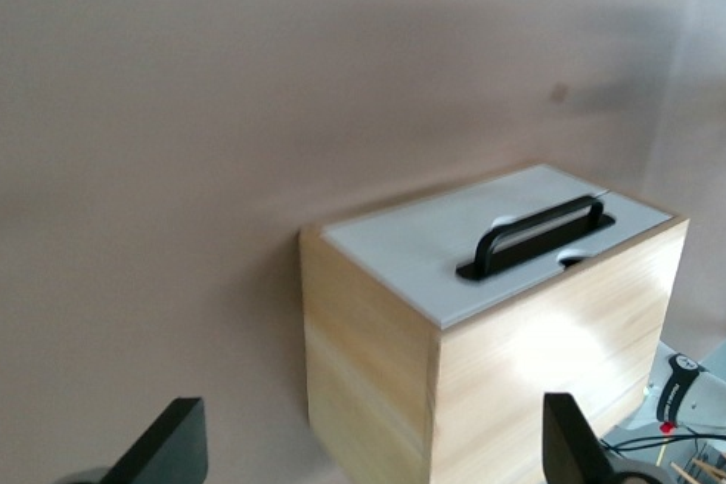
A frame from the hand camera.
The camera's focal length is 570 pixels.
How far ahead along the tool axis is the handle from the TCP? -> ~0.320 meters
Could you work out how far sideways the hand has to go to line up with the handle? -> 0.087 meters to the right
